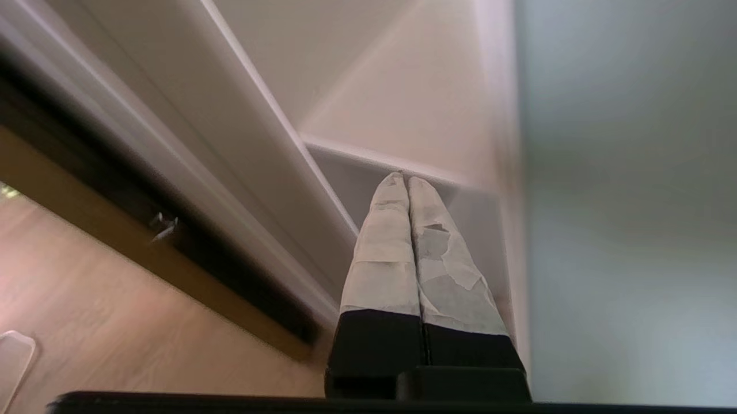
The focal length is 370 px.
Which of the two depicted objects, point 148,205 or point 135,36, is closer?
point 135,36

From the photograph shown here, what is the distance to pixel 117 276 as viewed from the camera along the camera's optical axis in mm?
1279

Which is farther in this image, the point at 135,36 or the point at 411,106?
the point at 411,106

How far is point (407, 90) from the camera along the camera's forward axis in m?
0.44

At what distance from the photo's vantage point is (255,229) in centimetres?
49.8

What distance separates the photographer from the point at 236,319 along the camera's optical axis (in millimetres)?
670

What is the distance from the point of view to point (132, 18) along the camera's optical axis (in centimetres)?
33.7

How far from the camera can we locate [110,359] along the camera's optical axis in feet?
3.51

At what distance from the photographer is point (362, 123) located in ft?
1.44

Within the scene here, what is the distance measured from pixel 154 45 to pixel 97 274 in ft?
4.27

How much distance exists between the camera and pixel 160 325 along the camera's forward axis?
1079mm

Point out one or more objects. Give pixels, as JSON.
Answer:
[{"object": "door", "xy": [621, 200]}]

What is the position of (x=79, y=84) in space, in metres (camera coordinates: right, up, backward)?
(-0.282, 0.121, -0.355)

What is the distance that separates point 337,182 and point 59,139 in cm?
34.2

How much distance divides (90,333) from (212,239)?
2.892 feet

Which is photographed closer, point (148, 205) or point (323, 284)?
point (148, 205)

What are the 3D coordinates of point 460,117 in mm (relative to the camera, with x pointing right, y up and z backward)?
(92, 94, -383)

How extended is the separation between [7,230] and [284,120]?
2.10 meters
